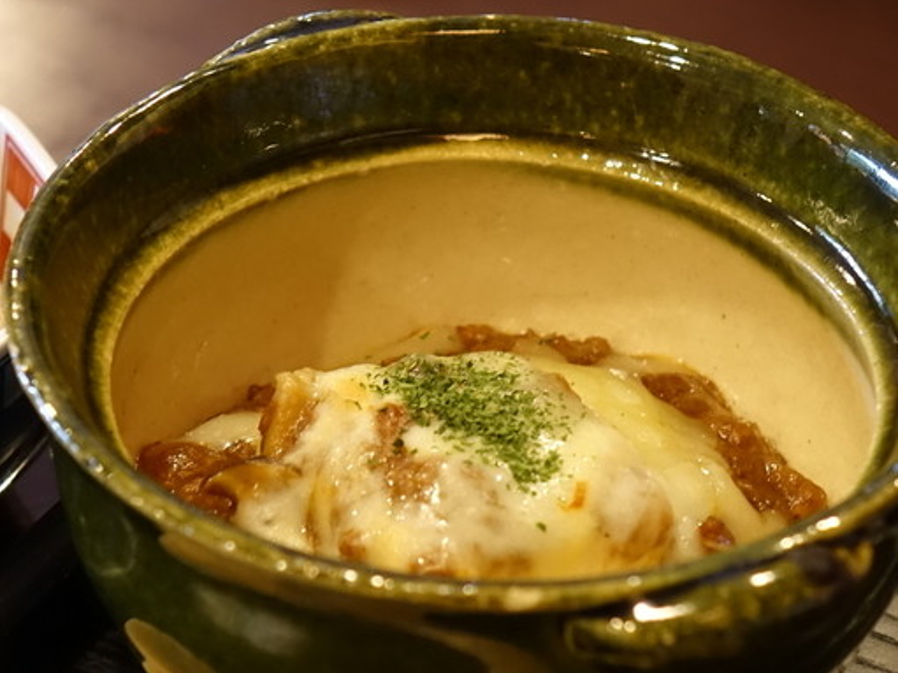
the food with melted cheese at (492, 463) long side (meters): 0.11
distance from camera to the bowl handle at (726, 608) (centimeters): 28
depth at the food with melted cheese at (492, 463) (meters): 0.33
